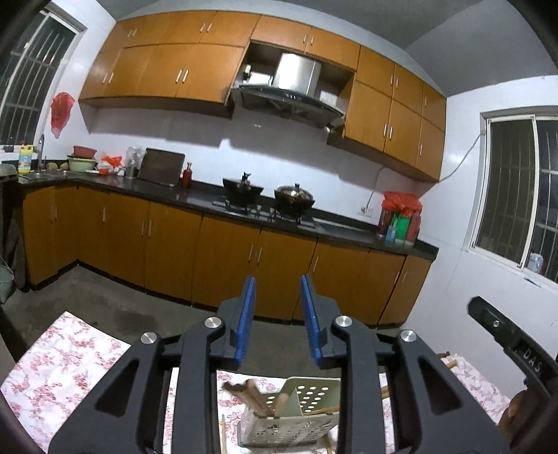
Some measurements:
Which is nearer in depth, the point at <164, 71> or the point at <366, 182>?
[a] the point at <366, 182>
[b] the point at <164, 71>
b
Estimate the distance from the camera to the point at <354, 297>.
[a] 0.91 meters
[b] 1.53 meters
b
I'd like to know the distance between the point at <354, 297> and the point at <366, 182>.
[a] 1.09 meters
[b] 1.53 meters
a
Looking at this photo, what's the depth of the point at <147, 291>?
[a] 1.38 meters
[b] 0.87 meters
a
